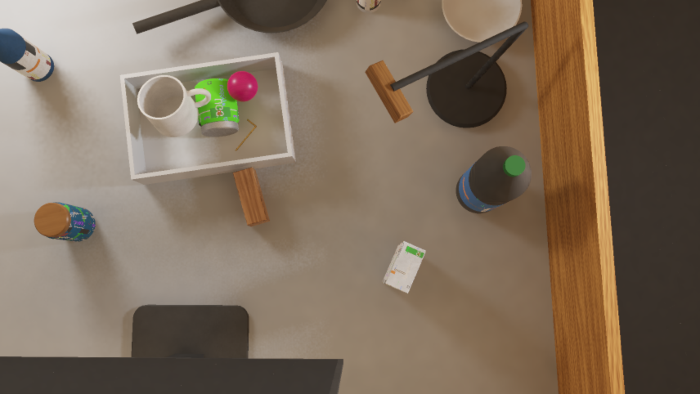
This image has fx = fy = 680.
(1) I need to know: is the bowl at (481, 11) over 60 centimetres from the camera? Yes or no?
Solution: Yes
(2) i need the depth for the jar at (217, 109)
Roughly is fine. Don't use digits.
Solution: One hundred twenty-five centimetres
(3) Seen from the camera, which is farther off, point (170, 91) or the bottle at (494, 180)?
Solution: Point (170, 91)
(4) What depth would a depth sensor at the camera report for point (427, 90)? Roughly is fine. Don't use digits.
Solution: One hundred thirty-two centimetres
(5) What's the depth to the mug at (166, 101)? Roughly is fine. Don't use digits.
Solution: One hundred twenty-eight centimetres
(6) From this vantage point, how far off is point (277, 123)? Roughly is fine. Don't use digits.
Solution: One hundred thirty-three centimetres
